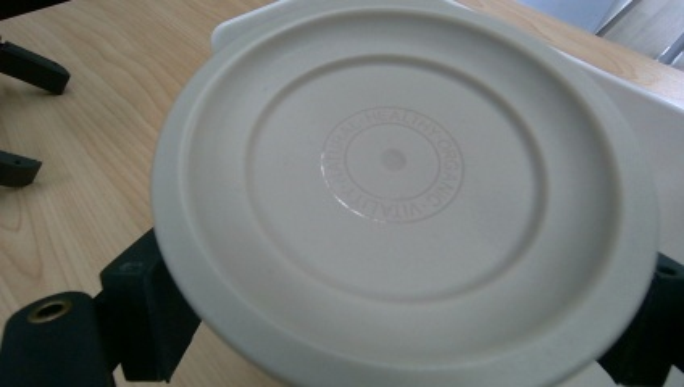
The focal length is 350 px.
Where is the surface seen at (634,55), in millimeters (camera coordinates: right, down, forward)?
(286, -135, 338)

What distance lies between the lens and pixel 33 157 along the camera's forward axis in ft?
0.786

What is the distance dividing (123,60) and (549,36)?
40.9 cm

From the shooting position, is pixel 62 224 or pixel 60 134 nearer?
pixel 62 224

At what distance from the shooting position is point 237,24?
177 mm

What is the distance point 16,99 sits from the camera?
272mm

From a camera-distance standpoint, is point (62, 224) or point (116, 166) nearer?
point (62, 224)

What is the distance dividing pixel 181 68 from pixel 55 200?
14.6cm

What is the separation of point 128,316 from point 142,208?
0.171 m

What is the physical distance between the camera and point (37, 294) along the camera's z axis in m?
0.185

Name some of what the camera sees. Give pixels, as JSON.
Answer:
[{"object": "white tray", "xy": [638, 97]}]

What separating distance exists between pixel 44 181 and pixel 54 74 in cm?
9.3

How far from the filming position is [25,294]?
0.605ft

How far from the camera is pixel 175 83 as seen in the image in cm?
29.0

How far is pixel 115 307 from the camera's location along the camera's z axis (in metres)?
0.068

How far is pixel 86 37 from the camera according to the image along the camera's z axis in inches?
12.77

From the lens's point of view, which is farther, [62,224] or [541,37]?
[541,37]

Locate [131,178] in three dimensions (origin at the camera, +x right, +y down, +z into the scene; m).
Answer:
(-0.139, -0.011, 0.231)
